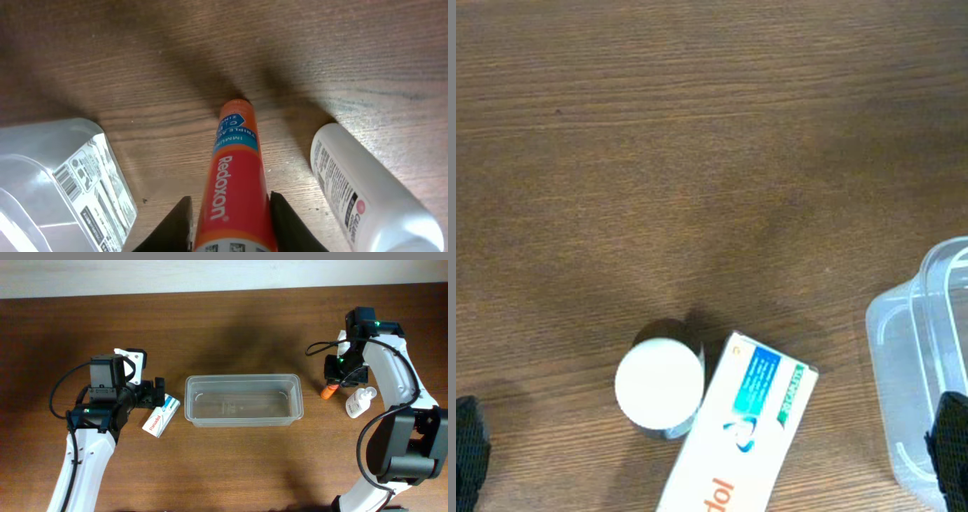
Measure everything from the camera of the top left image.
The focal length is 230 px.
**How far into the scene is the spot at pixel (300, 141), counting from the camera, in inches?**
7.4 inches

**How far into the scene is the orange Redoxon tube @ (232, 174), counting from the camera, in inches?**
3.5 inches

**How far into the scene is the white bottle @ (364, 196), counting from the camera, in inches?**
4.4 inches

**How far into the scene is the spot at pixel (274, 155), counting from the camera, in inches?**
7.6 inches

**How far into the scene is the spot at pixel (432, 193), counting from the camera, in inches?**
8.0 inches

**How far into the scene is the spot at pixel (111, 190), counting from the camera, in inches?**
6.9 inches

